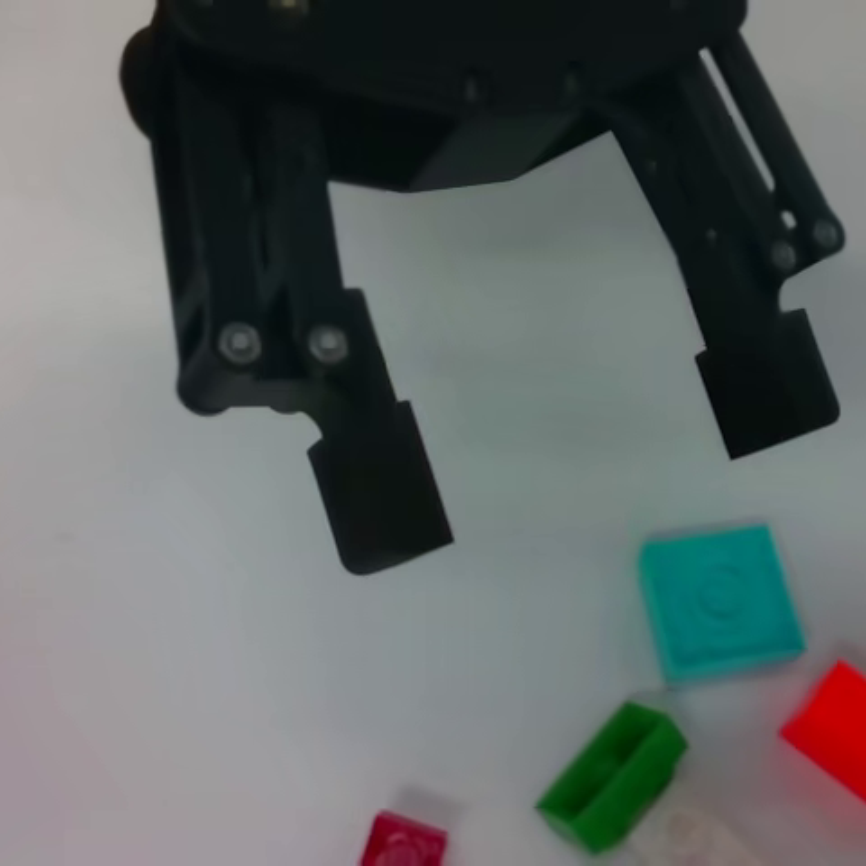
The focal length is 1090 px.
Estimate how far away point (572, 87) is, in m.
0.151
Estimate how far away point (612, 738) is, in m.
0.239
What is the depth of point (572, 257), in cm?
30.8
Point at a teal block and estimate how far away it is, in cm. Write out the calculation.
Pixel: (718, 601)
Endpoints: (702, 533), (736, 672)
Apparent size = √((736 − 702)² + (672 − 533)²) = 143 px
Physical size ≈ 3.3 cm
Distance = focal length × physical size / apparent size = 1090 × 3.3 / 143 = 25.2 cm
